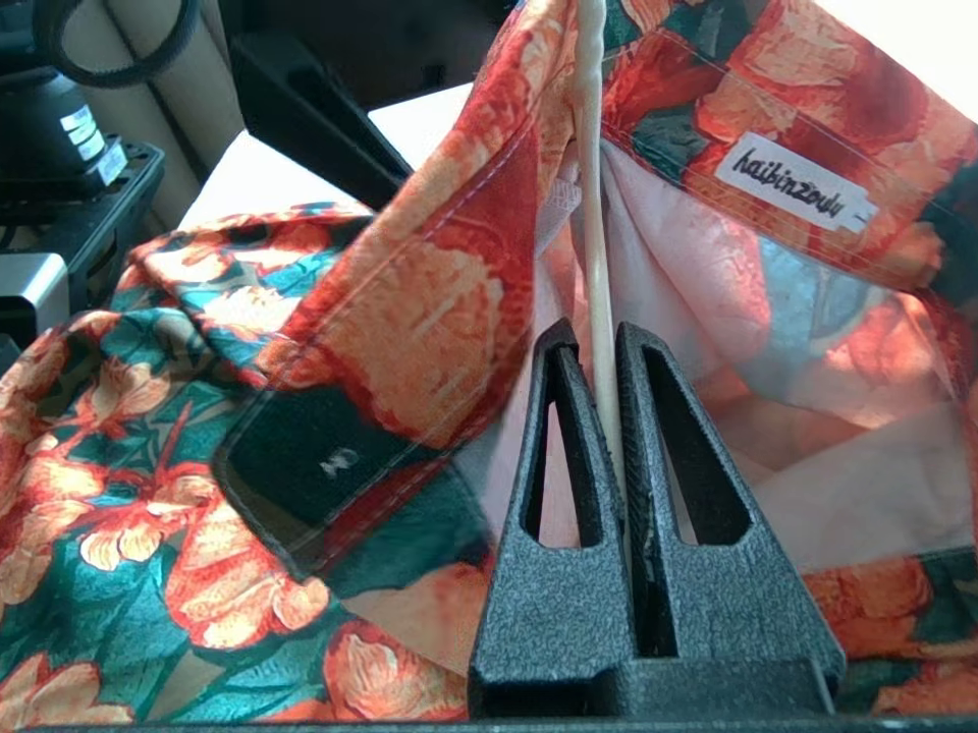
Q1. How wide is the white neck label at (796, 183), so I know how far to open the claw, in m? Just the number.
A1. 0.013

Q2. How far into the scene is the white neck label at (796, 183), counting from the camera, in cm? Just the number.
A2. 16.5

